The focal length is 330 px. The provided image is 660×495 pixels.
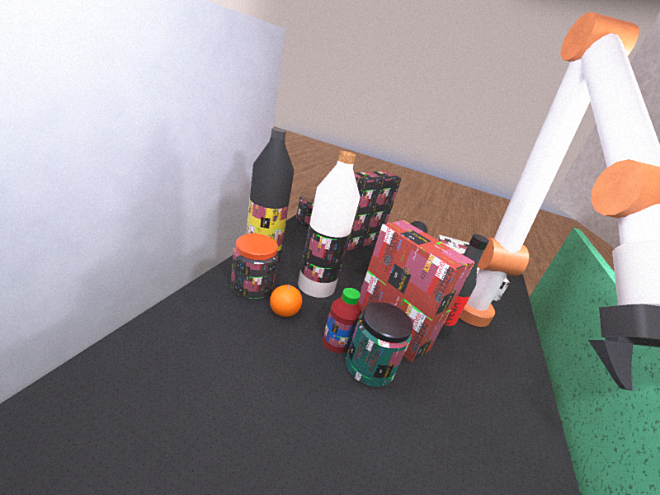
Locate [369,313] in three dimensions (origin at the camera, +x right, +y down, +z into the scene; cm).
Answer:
(6.3, 10.7, 52.9)

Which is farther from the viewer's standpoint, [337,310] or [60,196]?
[60,196]

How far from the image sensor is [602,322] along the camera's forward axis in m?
0.395

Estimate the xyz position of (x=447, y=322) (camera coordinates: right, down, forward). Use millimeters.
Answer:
(240, 152, 668)

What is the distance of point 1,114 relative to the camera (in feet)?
1.605

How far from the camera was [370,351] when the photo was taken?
51.4 centimetres

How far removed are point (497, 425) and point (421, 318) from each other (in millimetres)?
205

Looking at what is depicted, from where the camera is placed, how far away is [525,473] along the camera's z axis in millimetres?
477

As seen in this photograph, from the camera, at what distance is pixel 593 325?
0.683 metres

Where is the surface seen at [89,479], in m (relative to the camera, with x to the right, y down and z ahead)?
(-0.267, 0.258, 0.363)

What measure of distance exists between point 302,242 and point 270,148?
0.321m

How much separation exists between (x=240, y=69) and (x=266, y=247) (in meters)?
0.589

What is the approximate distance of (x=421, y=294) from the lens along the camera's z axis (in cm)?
57.1

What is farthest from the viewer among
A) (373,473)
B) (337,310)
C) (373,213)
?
(373,213)

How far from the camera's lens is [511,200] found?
0.672m

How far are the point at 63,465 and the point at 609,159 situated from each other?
0.779 meters

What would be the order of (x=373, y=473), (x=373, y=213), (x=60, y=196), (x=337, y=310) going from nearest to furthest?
(x=373, y=473) < (x=337, y=310) < (x=60, y=196) < (x=373, y=213)

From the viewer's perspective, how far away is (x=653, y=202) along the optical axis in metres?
0.383

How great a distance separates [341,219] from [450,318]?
0.295m

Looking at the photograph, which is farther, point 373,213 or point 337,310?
point 373,213

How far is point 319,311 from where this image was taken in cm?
68.8

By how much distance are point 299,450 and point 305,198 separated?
68.5cm

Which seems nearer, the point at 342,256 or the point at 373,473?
the point at 373,473
